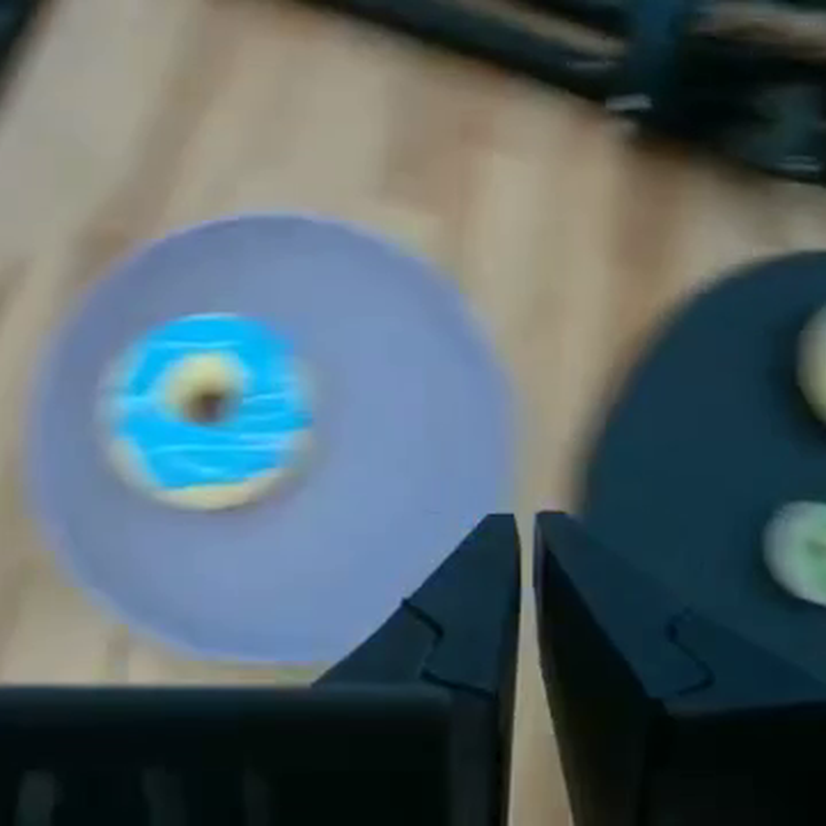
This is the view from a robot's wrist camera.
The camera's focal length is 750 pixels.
<question>Find the true width of the blue-iced donut @ column 207, row 391.</question>
<answer>7.8 cm</answer>
